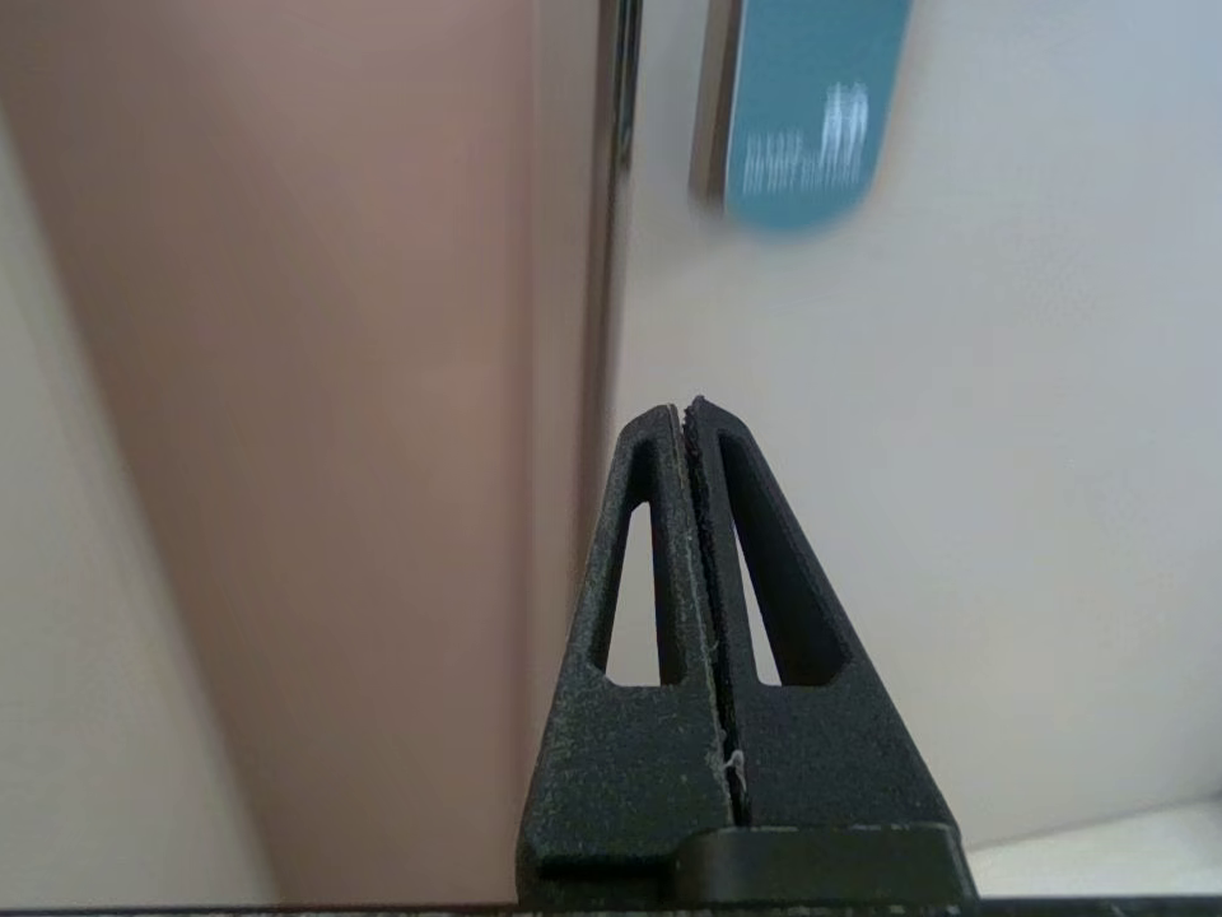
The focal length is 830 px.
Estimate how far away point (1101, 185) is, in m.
0.51
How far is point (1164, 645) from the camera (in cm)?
82.8
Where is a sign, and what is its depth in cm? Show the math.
Position in the image: (808, 121)
Edges: (698, 100), (889, 122)
Apparent size = √((889 − 698)² + (122 − 100)²) = 192 px
True size ≈ 9.8 cm
Depth = focal length × true size / apparent size = 830 × 9.8 / 192 = 42.4 cm
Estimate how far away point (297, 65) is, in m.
0.43
